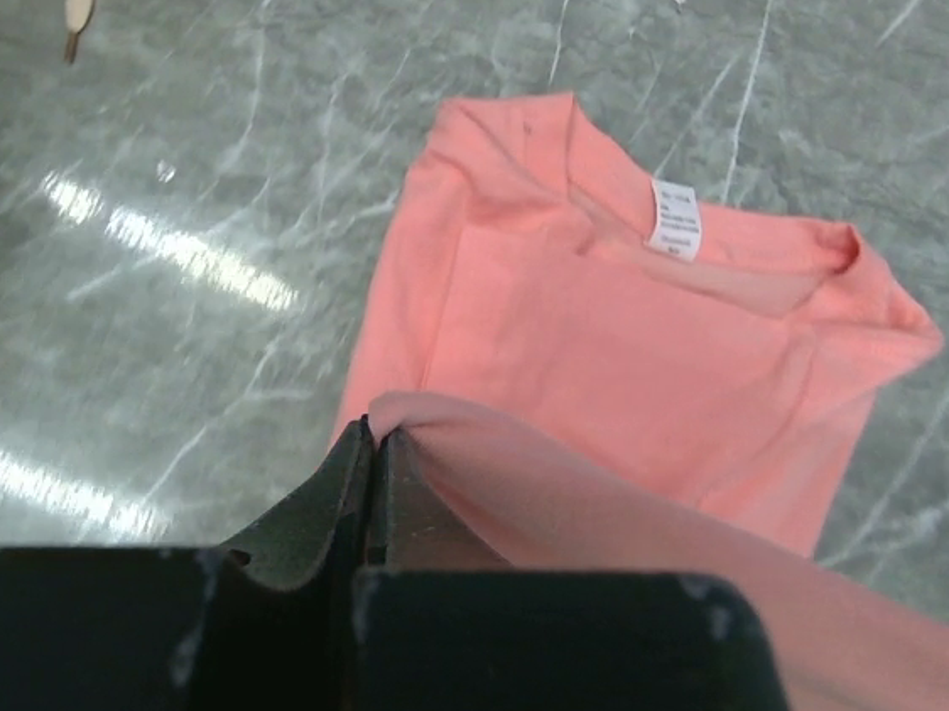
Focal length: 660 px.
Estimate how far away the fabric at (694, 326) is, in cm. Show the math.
True size: about 24.2 cm
Edges: (385, 246), (890, 378)
Size in the image = sqrt((890 - 385)^2 + (378 - 246)^2) = 522 px
Depth = focal length * true size / size in the image = 660 * 24.2 / 522 = 30.6 cm
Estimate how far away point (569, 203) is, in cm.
29.1
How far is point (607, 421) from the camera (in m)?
0.304
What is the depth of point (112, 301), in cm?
27.7
